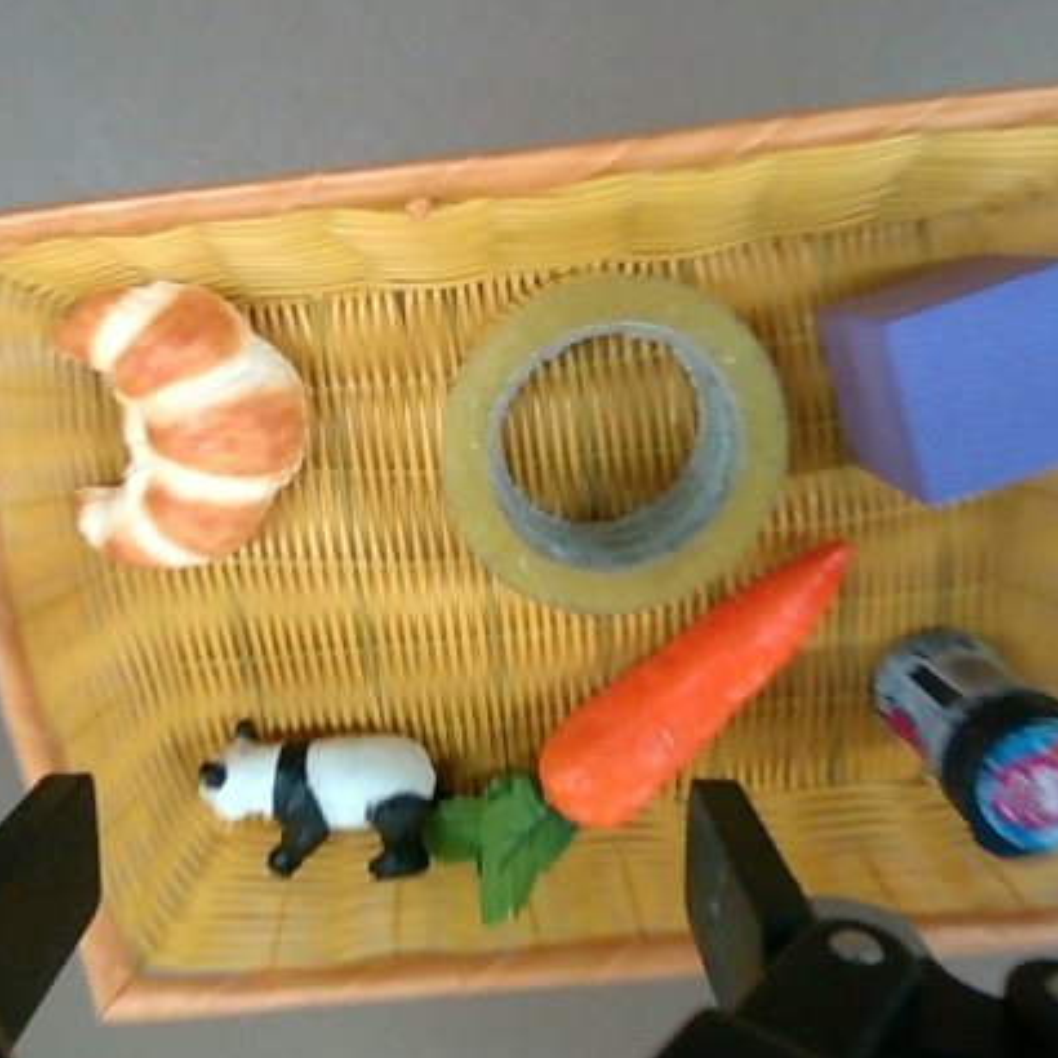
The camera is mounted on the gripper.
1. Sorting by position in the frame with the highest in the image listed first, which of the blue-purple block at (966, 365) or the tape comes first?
The blue-purple block
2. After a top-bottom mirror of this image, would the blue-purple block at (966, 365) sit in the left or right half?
Right
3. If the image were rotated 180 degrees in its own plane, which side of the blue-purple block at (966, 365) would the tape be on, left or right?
Right
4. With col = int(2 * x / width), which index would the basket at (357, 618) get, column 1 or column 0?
Column 0
